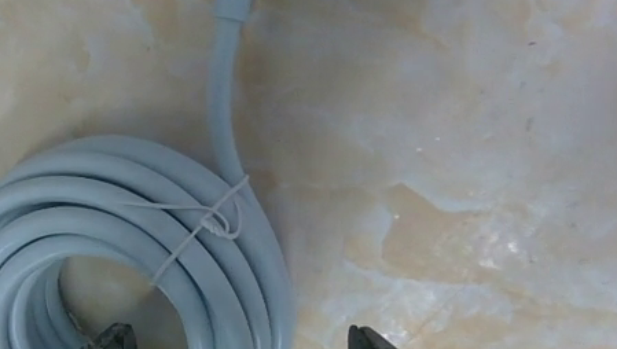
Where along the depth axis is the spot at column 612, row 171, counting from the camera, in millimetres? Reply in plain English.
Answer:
In this image, the depth of the spot at column 612, row 171 is roughly 191 mm.
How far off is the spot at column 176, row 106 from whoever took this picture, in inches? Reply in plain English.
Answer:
The camera sees the spot at column 176, row 106 at a depth of 7.3 in.
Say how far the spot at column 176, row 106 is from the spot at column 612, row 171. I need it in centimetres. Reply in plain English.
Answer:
In the real scene, the spot at column 176, row 106 and the spot at column 612, row 171 are separated by 13.4 cm, point to point.
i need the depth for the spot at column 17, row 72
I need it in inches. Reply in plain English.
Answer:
The depth of the spot at column 17, row 72 is 7.2 in.
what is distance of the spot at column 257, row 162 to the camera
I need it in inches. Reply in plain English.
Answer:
The spot at column 257, row 162 has a depth from the camera of 7.5 in.
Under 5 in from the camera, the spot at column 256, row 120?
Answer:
No.
